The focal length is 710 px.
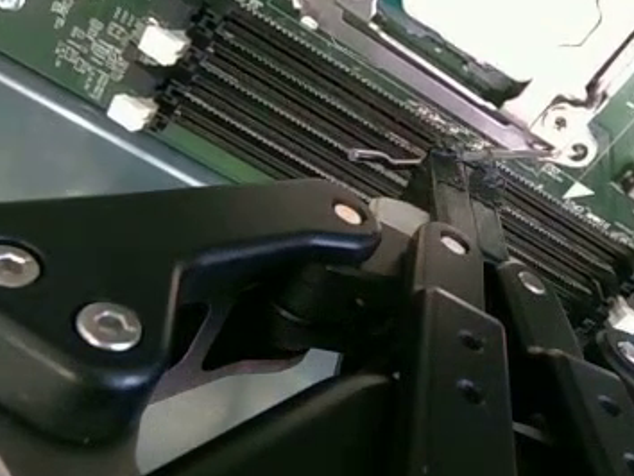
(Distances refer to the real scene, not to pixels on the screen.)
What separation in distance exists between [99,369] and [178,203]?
3.3 cm

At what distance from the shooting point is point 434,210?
0.440 feet

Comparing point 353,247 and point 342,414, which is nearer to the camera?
point 342,414

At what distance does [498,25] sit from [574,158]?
0.152 ft

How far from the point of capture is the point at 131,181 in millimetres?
190

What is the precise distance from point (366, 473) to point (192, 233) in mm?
38

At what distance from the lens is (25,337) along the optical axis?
70 millimetres

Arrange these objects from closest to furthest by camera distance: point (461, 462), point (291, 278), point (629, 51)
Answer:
point (461, 462) < point (291, 278) < point (629, 51)

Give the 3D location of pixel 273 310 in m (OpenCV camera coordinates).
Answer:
(-0.006, 0.011, 0.109)

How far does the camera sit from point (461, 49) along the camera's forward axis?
0.17 meters

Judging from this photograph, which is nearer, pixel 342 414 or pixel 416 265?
pixel 342 414

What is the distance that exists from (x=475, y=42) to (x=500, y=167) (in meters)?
0.04

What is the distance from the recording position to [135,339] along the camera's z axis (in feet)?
0.24

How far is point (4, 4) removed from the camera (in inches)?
7.35

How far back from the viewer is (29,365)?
0.07 m

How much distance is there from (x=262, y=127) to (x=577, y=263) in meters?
0.10

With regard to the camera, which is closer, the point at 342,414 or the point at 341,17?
the point at 342,414

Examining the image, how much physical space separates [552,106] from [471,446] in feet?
0.41

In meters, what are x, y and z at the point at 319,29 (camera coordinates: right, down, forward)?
(0.001, -0.052, 0.179)

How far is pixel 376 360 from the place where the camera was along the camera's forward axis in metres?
0.10

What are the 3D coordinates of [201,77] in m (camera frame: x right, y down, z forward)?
(-0.029, -0.041, 0.186)

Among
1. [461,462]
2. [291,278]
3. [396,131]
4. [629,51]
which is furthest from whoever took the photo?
[396,131]

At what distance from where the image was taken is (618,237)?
0.20 meters
